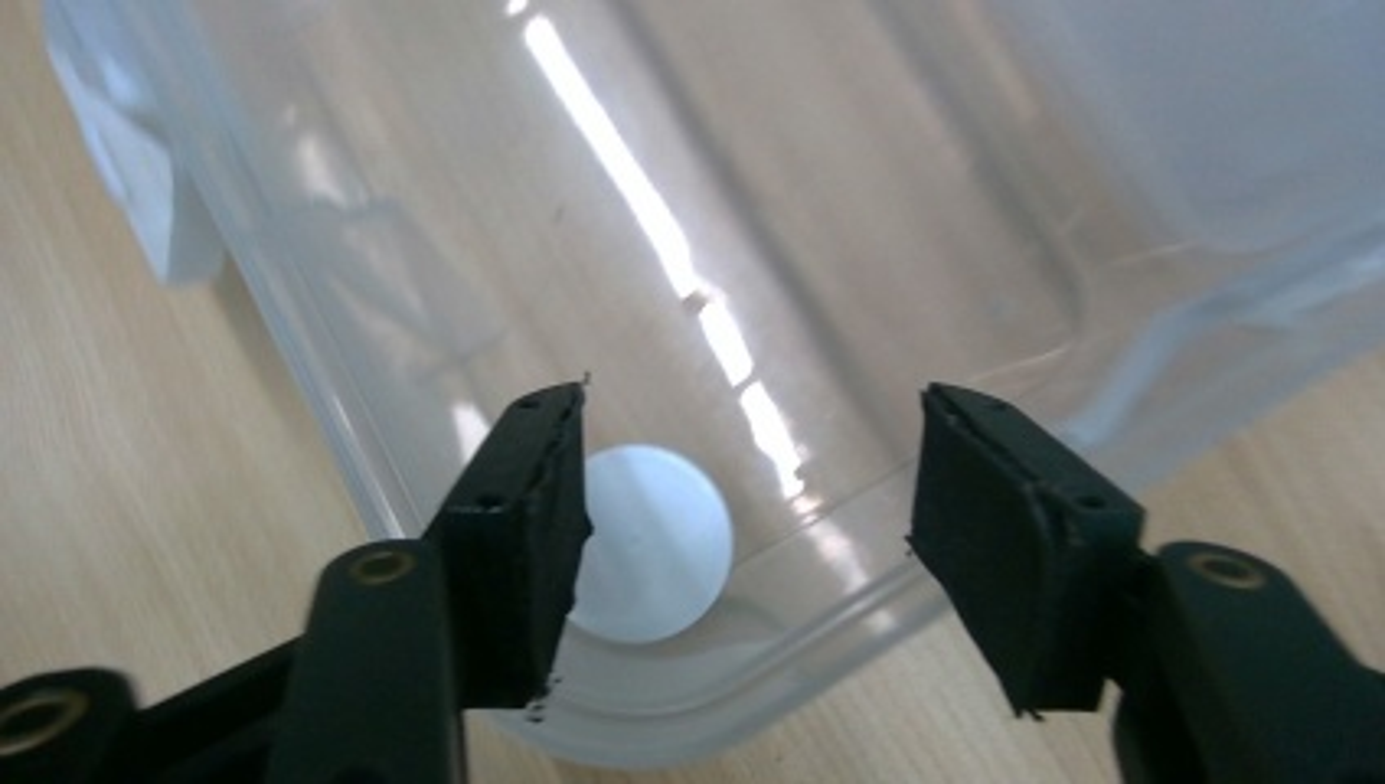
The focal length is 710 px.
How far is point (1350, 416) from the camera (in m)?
0.22
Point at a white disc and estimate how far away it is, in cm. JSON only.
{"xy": [654, 556], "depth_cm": 20.0}
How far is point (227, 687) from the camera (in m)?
0.06
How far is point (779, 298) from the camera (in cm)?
21.4
